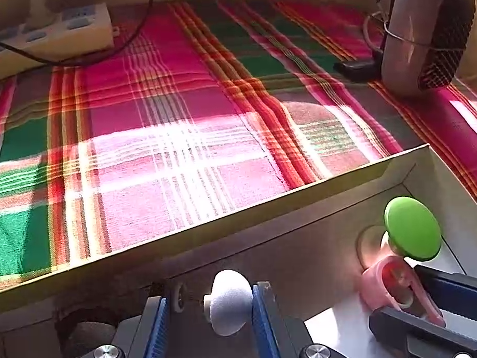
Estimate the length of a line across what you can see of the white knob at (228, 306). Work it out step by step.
Real span ≈ 2.6 cm
Edge pixels: (228, 269), (228, 336)
Apparent span = 336 - 269 = 67 px
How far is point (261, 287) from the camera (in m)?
0.11
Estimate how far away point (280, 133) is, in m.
0.20
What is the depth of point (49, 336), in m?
0.12
